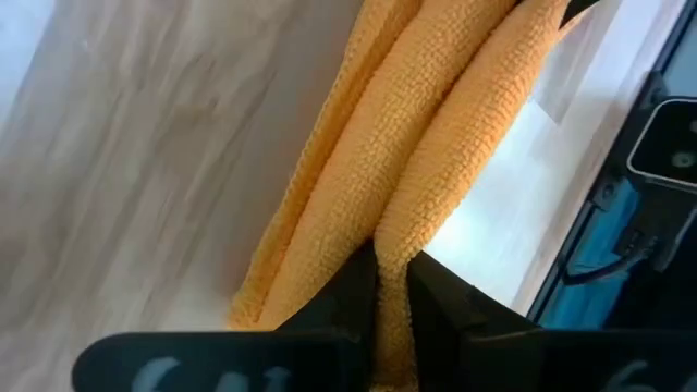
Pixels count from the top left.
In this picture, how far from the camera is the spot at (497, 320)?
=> Estimated at 60 mm.
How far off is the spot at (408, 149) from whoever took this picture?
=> I'd say 99 mm.
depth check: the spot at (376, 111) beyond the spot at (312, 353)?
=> Yes
